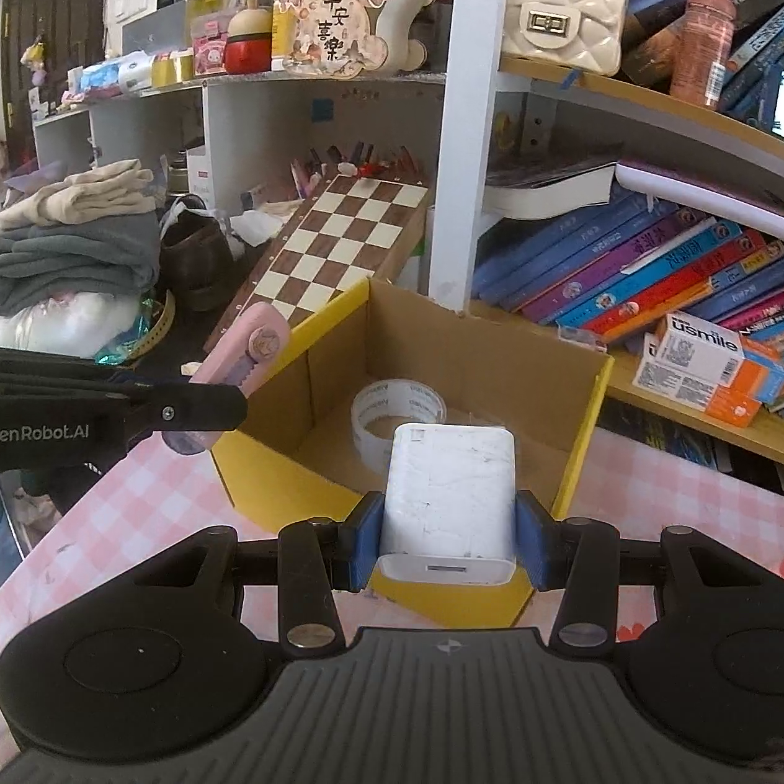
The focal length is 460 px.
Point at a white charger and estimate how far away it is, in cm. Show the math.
Position in the image: (449, 492)
Opposite edges: (445, 584), (454, 425)
Span in pixels = sqrt((454 - 445)^2 + (584 - 425)^2) = 159 px
Physical span ≈ 5.0 cm
Depth = focal length * physical span / span in pixels = 460 * 5.0 / 159 = 14.5 cm
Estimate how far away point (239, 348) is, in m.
0.179
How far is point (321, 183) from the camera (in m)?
0.514
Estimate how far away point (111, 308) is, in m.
0.385
